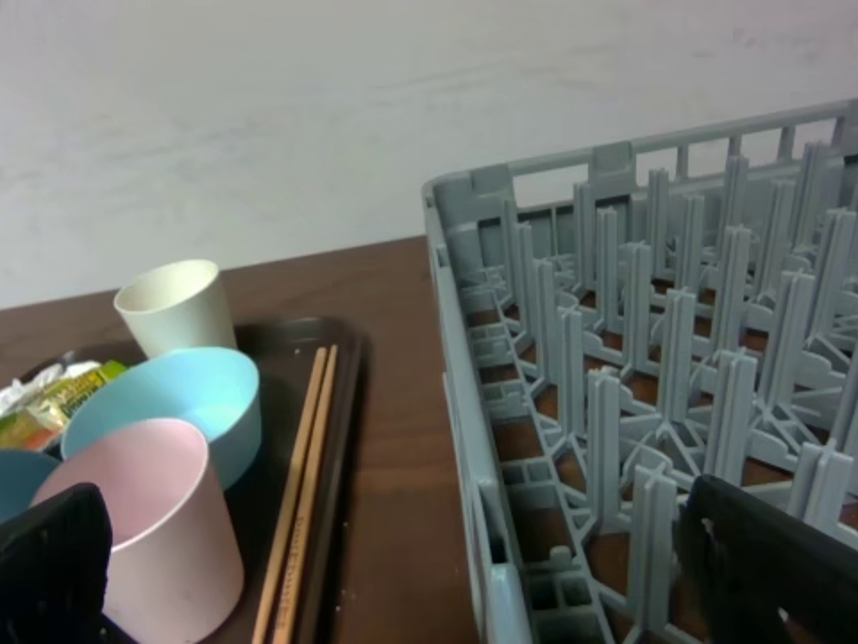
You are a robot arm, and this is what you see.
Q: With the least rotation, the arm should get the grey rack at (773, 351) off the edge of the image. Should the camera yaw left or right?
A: left
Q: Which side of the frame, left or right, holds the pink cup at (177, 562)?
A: left
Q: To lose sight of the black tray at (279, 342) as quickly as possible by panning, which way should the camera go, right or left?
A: right
